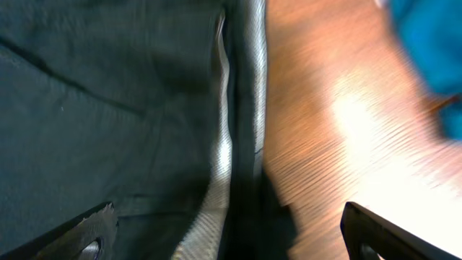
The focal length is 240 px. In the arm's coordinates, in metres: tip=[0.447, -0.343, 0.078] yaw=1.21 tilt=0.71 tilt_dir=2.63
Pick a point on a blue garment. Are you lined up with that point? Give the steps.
Blue garment: pixel (427, 19)
Where the gripper would land if lowered vertically: (216, 202)
Offset right in the image ≈ 0.186 m
Offset up in the image ≈ 0.160 m
Image right, in the arm's axes = (cos(yaw), sin(yaw)) = (cos(1.21), sin(1.21)) = (0.353, 0.936)
Image up, in the arm's axes = (-sin(yaw), cos(yaw)) = (-0.936, 0.353)
Move = offset right × image right + offset up × image up = 0.186 × (0.353, 0.936) + 0.160 × (-0.936, 0.353) = (-0.084, 0.231) m
New position = tip + move = (0.447, -0.343) + (-0.084, 0.231) = (0.363, -0.112) m
Distance to move = √((-0.084)² + 0.231²) = 0.246 m
Lined up (within 0.02 m)? 0.246 ≥ 0.02, so no
